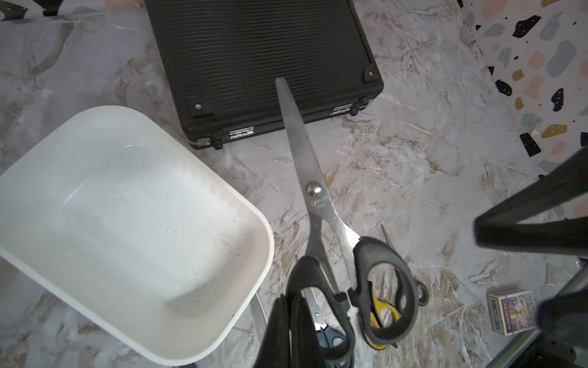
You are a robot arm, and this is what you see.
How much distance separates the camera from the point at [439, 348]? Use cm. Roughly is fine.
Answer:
34 cm
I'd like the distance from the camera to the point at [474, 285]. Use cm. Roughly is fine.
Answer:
38 cm
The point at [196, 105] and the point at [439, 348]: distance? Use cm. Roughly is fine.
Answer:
50 cm
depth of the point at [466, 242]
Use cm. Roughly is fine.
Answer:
39 cm
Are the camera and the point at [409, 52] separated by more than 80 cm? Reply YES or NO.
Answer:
NO
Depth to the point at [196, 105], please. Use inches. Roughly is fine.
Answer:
9 in
